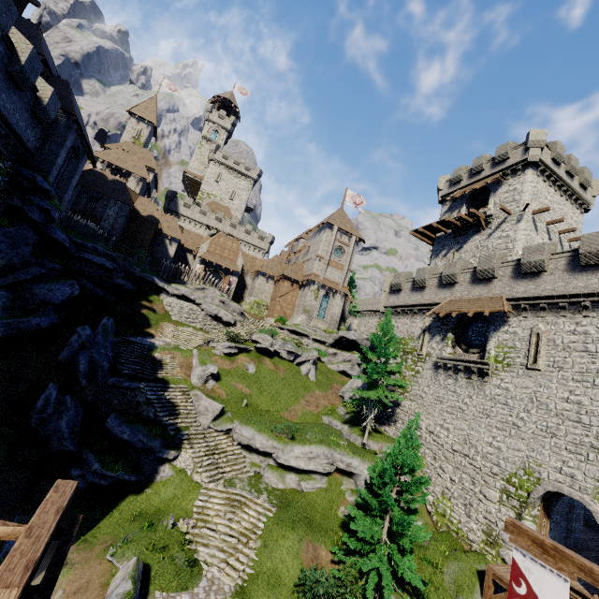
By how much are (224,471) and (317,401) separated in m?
12.3

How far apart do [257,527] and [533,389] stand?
1696 centimetres

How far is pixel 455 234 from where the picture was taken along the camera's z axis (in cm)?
3319

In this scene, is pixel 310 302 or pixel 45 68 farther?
pixel 310 302

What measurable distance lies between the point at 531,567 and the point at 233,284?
40.5 m

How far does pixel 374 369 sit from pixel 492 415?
7898mm

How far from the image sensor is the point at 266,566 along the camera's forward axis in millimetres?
13539

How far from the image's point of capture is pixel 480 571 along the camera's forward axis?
1502cm

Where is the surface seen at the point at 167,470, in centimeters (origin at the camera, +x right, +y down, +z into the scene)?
(-772, 996, 1747)

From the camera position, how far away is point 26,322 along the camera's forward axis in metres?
19.6

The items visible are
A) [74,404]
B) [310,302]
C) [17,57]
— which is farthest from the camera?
[310,302]

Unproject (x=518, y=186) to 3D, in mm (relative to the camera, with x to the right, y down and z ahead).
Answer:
(20750, -10708, 28438)

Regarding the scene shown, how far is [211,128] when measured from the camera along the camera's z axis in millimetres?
66688

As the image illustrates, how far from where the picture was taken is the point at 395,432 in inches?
940

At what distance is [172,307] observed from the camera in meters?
32.0

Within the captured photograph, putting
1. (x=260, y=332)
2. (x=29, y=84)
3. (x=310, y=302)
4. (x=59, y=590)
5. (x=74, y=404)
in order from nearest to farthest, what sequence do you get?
(x=59, y=590)
(x=29, y=84)
(x=74, y=404)
(x=260, y=332)
(x=310, y=302)

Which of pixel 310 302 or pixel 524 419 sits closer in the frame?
pixel 524 419

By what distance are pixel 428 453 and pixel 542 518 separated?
6440mm

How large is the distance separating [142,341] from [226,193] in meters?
47.3

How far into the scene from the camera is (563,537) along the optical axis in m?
19.5

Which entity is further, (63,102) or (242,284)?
(242,284)

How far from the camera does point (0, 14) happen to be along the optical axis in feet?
39.8

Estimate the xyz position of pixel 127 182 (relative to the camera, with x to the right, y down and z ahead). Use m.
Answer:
(-22.33, -15.27, 38.94)
